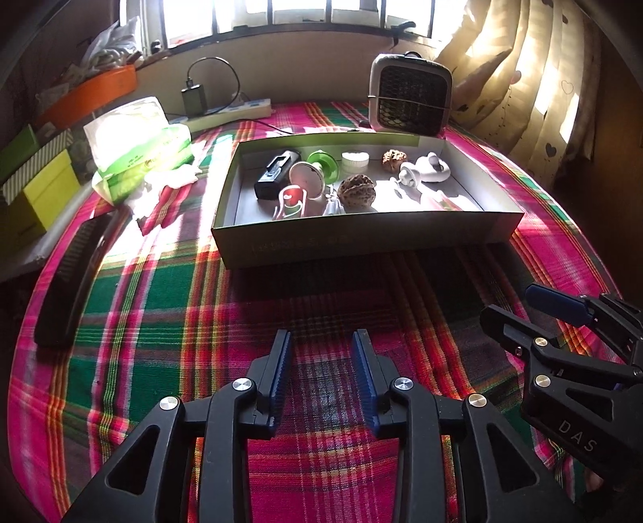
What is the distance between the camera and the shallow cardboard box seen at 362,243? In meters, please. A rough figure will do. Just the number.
0.16
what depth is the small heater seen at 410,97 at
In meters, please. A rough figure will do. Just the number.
0.26
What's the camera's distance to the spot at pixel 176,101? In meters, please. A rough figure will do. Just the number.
0.44
